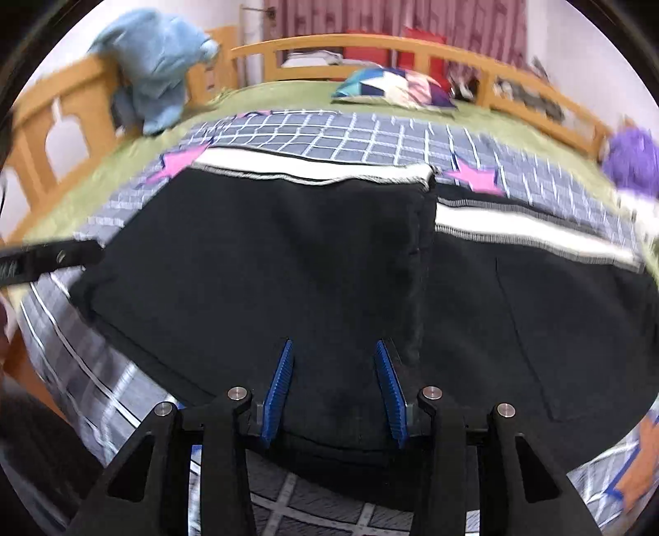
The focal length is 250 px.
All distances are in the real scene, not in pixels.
Prompt: I'm wondering how far the spot at pixel (287, 459) is from the spot at pixel (265, 313). Roughly is fine. Reply in plain English.
Response: approx 86mm

Prompt: Estimate the distance between the camera and the spot at pixel (409, 80). Roughly is fine. Reply in plain English.
Response: It's 578mm away.

Prompt: distance between the spot at pixel (480, 333) and the spot at pixel (232, 175)? Roughly is fine. Reply in plain English.
Response: 268mm or so.

Prompt: Depth to the spot at pixel (244, 322), please. Roughly is fine. Reply in plain English.
Response: Roughly 149mm from the viewpoint.

Prompt: The spot at pixel (265, 313) — depth? Roughly is fine. Reply in plain English.
Response: The depth is 152mm.

